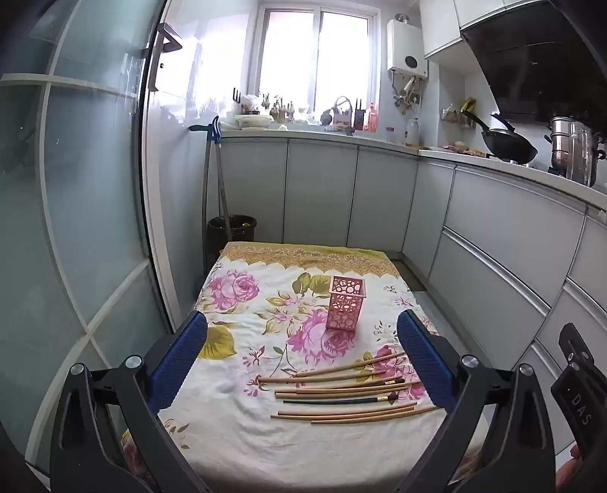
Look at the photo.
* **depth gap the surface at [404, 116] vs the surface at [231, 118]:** 22.9 cm
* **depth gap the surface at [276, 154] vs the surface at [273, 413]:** 93.7 cm
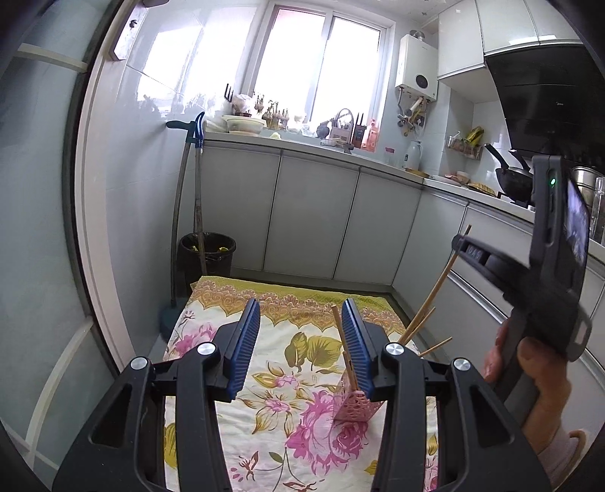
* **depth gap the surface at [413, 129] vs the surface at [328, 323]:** 94.1 cm
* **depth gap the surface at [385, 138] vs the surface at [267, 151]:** 53.7 cm
